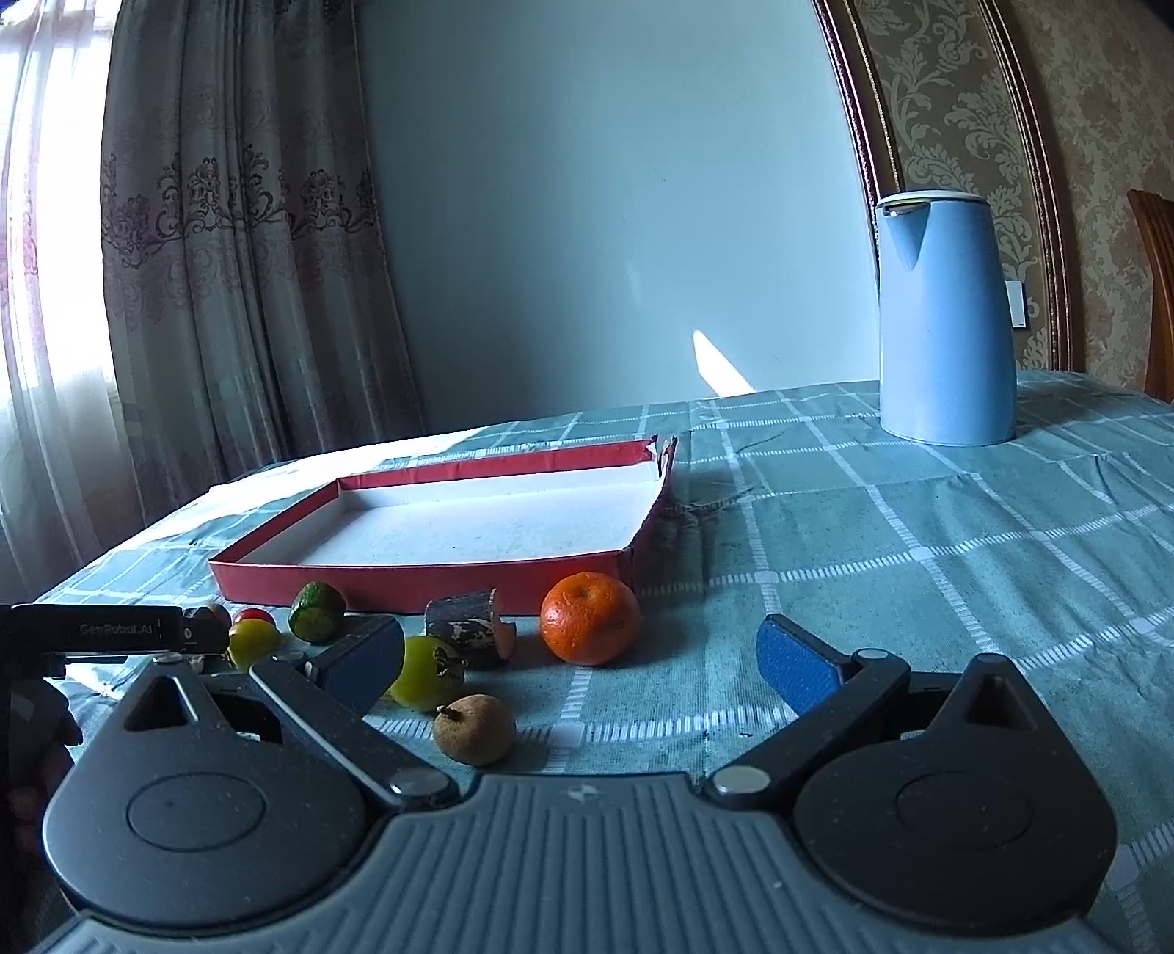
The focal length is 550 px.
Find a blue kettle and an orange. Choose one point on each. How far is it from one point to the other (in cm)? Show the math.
Blue kettle: at (947, 352), depth ≈ 38.6 cm
Orange: at (588, 621), depth ≈ 22.6 cm
Gap in the image plane ≈ 35.6 cm
Depth gap = 38.6 − 22.6 = 16.0 cm
Straight-line distance = √(gap in the image plane² + depth gap²) = √(35.6² + 16.0²) = 39.0 cm
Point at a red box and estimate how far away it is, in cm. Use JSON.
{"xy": [511, 525], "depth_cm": 40.0}
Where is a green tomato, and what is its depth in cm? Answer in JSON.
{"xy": [430, 680], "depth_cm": 20.8}
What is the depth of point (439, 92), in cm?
115.2
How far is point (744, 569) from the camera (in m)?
0.286
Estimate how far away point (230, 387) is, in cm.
94.5
